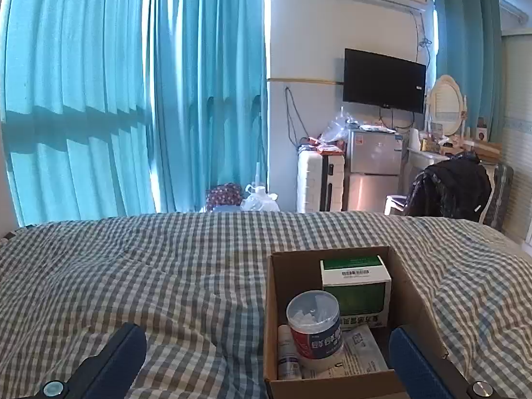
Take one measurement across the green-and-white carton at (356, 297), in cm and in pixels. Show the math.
Actual span ≈ 9.4 cm
Edges: (354, 258), (359, 325)
Span in the image = sqrt((359 - 354)^2 + (325 - 258)^2) = 67 px
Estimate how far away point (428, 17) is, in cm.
173.2
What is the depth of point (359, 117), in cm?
210.6
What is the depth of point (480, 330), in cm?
37.5
